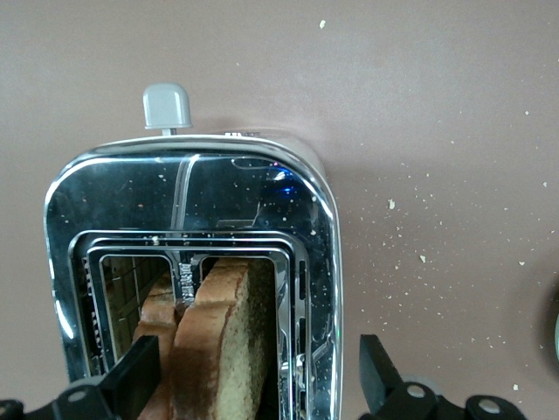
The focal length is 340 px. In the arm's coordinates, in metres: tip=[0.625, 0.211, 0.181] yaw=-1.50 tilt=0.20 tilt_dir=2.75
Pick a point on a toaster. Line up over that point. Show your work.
Toaster: at (141, 210)
Going straight down, the gripper lands at: (269, 306)
Gap right in the image ≈ -0.056 m
Gap up in the image ≈ 0.064 m
Image right, in the arm's axes = (cos(yaw), sin(yaw)) = (cos(-1.50), sin(-1.50)) = (0.071, -0.997)
Image up, in the arm's axes = (-sin(yaw), cos(yaw)) = (0.997, 0.071)
Move = gap right · image right + gap up · image up = -0.056 · (0.071, -0.997) + 0.064 · (0.997, 0.071) = (0.060, 0.060) m
Target = tip + move = (0.625, 0.211) + (0.060, 0.060) = (0.685, 0.271) m
Length of the move = √(0.060² + 0.060²) = 0.085 m
Lined up to begin with (within 0.02 m)? 0.085 ≥ 0.02, so no
